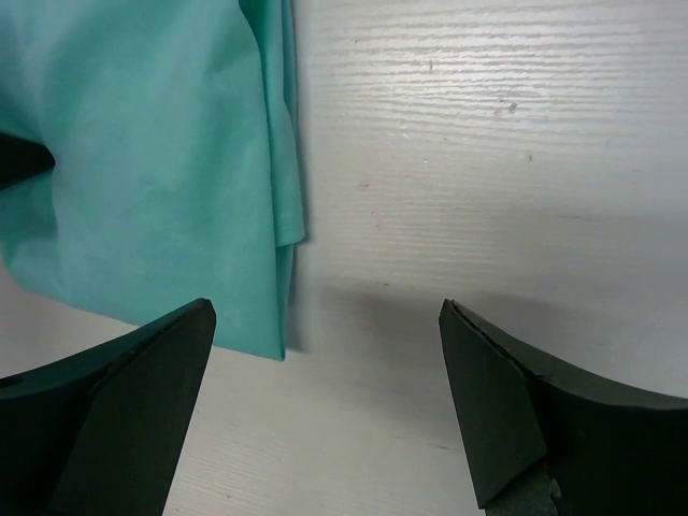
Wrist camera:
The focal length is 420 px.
What's the camera's distance to the spot at pixel (496, 42)? Measure in cm. Roughly is fine. Number only.
Answer:
18
Range to the spot at pixel (361, 149)? Measure in cm. Roughly is fine. Number only.
Answer:
21
In this picture, how far from the camera is the spot at pixel (581, 146)? Measure in cm. Roughly is fine. Number only.
Answer:
17
Distance of the spot at pixel (281, 241) from the lens? Measure in cm. Roughly is fine. Number only.
Answer:
22
Check the photo: how much farther is the spot at pixel (225, 424) than the spot at pixel (301, 142)? Measure in cm. Roughly is fine. Number only.
Answer:
7
The spot at pixel (123, 349) is how far from the camera? Measure in cm. Roughly is fine. Number only.
Answer:
10
